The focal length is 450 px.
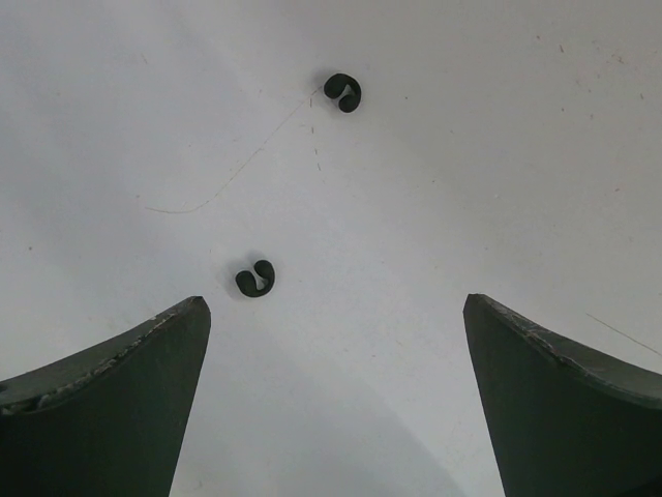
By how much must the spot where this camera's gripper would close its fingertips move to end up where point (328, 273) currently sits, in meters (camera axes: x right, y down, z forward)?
(-0.003, -0.002, 0.160)

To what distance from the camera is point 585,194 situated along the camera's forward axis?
0.969ft

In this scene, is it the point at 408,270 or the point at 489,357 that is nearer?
the point at 489,357

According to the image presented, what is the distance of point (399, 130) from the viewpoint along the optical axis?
308 millimetres

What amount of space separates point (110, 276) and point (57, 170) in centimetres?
8.9

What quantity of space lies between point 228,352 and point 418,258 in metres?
0.15

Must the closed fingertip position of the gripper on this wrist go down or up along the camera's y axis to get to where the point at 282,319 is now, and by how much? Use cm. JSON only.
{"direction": "down", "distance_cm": 3.0}

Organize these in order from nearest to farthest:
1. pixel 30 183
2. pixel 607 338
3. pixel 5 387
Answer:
pixel 5 387 → pixel 607 338 → pixel 30 183

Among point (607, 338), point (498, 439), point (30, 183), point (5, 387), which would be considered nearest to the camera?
point (5, 387)

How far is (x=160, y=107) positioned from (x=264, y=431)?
0.24m

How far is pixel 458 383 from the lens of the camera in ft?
0.98

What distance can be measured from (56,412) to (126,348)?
0.089ft

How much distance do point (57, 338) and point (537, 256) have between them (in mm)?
345

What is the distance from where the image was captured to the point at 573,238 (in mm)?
295

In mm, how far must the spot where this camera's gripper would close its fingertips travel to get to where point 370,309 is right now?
160

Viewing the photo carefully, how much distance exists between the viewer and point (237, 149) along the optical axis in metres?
0.32

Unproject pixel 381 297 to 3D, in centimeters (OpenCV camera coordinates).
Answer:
(3.5, 3.4, 30.5)

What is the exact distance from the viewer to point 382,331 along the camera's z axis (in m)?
0.30

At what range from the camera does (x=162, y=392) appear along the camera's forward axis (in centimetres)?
11.3

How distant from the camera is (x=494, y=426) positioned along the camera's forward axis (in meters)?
0.12

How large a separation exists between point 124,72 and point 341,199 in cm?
18.5

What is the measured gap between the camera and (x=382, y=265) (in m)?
0.31

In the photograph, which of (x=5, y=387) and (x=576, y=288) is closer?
(x=5, y=387)

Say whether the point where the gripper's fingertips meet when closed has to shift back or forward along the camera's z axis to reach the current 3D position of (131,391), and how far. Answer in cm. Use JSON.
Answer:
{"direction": "back", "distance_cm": 5.2}

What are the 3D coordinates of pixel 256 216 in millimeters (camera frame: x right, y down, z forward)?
(-52, -22, 315)

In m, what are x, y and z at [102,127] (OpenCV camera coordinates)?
(-0.166, -0.088, 0.327)

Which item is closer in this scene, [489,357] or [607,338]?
[489,357]
